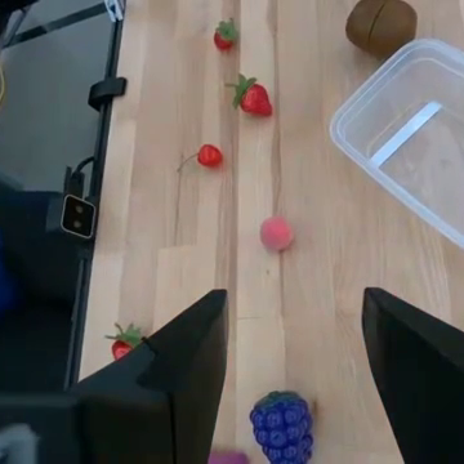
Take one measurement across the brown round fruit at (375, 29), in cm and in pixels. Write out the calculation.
Physical size ≈ 6.4 cm
Endpoints: (346, 29), (415, 29)
Size in the image = 415 − 346 = 69 px
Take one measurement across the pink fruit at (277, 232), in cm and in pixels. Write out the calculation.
Physical size ≈ 3.1 cm
Endpoints: (277, 217), (277, 250)
Size in the image = 250 − 217 = 33 px
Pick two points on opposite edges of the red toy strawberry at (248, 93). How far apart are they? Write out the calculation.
Physical size ≈ 3.9 cm
Endpoints: (245, 78), (254, 114)
Size in the image = √((254 − 245)² + (114 − 78)²) = 37 px
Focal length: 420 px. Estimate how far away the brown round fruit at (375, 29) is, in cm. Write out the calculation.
Distance from the camera = focal length × physical size / size in the image = 420 × 6.4 / 69 = 39.0 cm
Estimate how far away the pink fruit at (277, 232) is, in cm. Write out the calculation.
Distance from the camera = focal length × physical size / size in the image = 420 × 3.1 / 33 = 39.5 cm
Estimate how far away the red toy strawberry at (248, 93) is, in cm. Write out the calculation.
Distance from the camera = focal length × physical size / size in the image = 420 × 3.9 / 37 = 44.3 cm
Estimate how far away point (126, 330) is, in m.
0.427
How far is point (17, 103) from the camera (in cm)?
206.5
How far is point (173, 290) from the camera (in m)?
0.434
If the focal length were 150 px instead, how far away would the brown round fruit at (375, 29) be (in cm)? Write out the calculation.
Distance from the camera = focal length × physical size / size in the image = 150 × 6.4 / 69 = 13.9 cm
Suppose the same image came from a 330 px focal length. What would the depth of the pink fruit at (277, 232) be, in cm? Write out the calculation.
Distance from the camera = focal length × physical size / size in the image = 330 × 3.1 / 33 = 31.0 cm
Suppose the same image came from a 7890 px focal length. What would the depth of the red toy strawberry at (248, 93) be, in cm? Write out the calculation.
Distance from the camera = focal length × physical size / size in the image = 7890 × 3.9 / 37 = 831.6 cm
